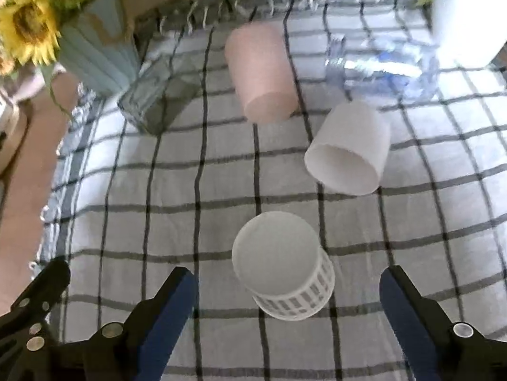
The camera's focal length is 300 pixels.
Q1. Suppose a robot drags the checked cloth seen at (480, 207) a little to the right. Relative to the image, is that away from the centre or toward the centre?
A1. Away from the centre

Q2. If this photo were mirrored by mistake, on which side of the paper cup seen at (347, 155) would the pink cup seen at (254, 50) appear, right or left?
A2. Right

